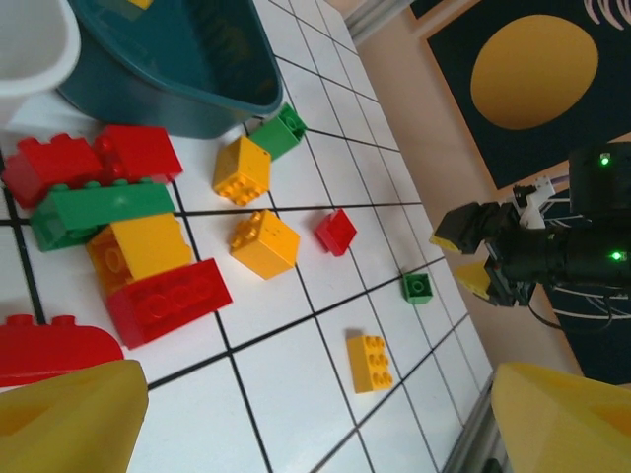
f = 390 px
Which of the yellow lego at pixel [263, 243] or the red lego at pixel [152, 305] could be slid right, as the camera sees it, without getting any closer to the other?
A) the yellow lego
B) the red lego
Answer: A) the yellow lego
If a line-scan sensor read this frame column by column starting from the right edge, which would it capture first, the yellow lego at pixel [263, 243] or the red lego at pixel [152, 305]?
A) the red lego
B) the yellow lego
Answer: B) the yellow lego
